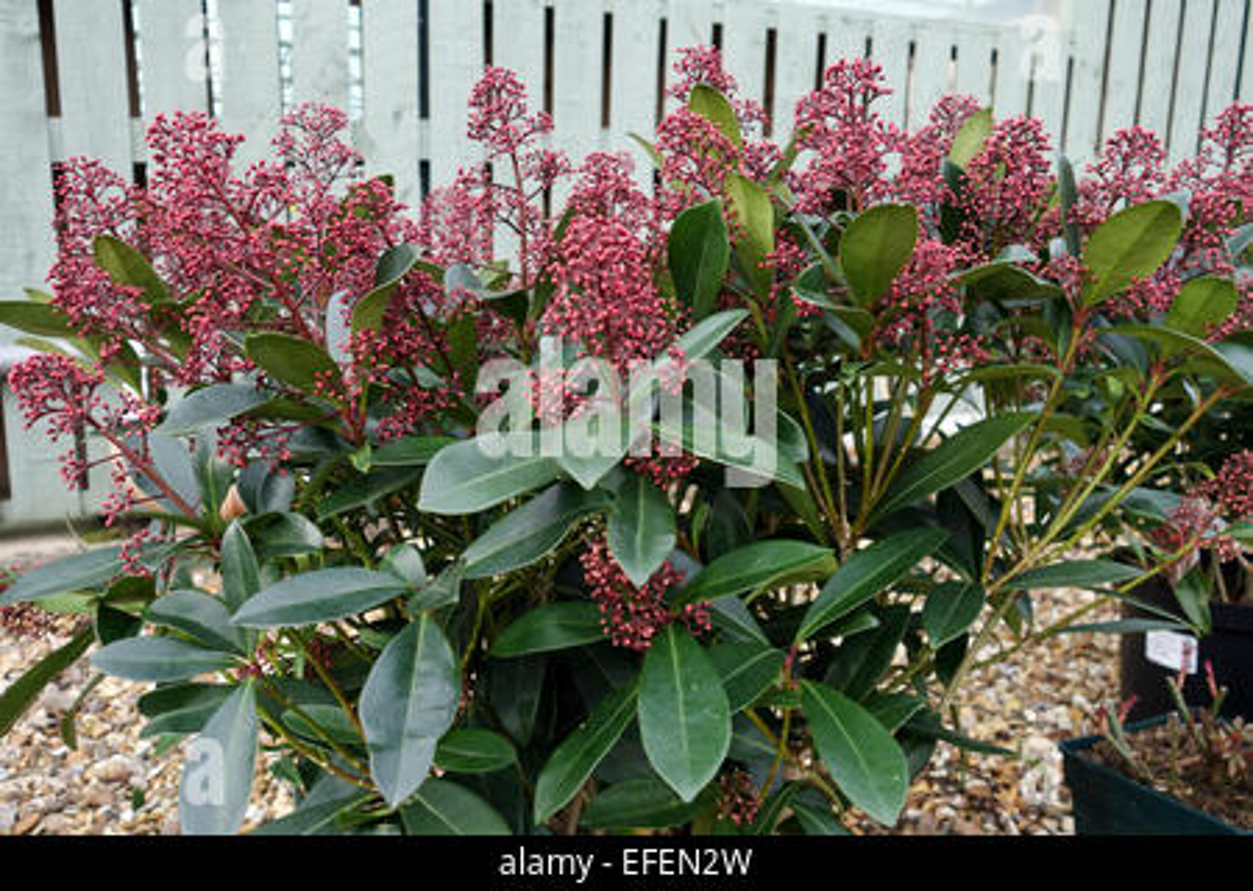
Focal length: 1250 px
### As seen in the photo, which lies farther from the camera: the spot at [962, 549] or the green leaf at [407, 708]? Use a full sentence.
Between the spot at [962, 549] and the green leaf at [407, 708], the greater distance from the camera belongs to the spot at [962, 549].

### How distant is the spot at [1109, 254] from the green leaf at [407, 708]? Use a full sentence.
distance from the green leaf at [407, 708] to the spot at [1109, 254] is roughly 413 millimeters

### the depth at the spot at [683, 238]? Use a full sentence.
Along the camera's viewing axis, the spot at [683, 238] is 630 millimeters out.

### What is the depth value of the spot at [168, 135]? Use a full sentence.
Judging by eye, the spot at [168, 135] is 611 millimeters from the camera.

